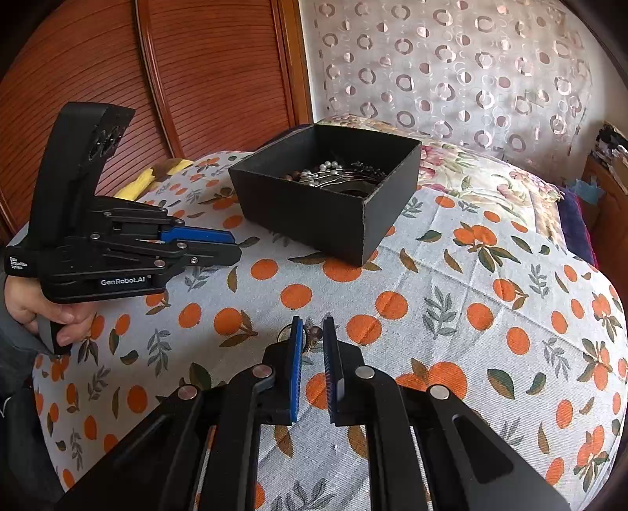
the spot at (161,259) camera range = 12.5 cm
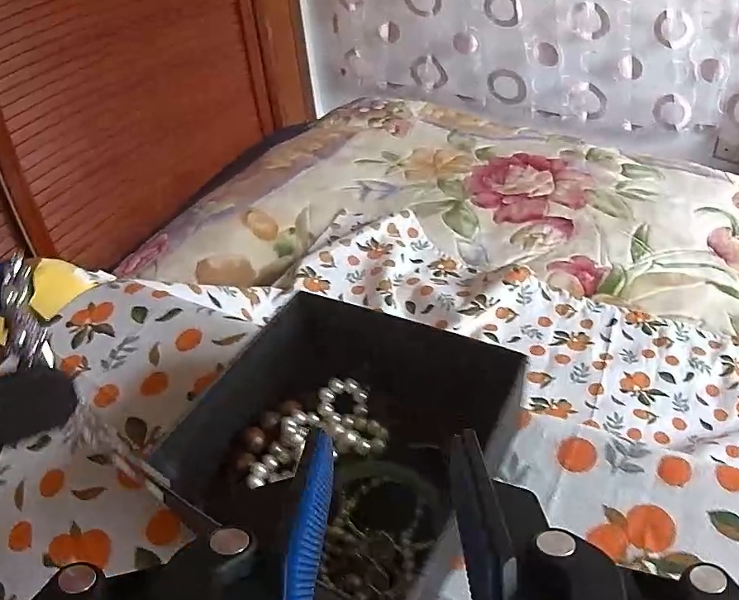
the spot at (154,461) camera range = 19.7 cm
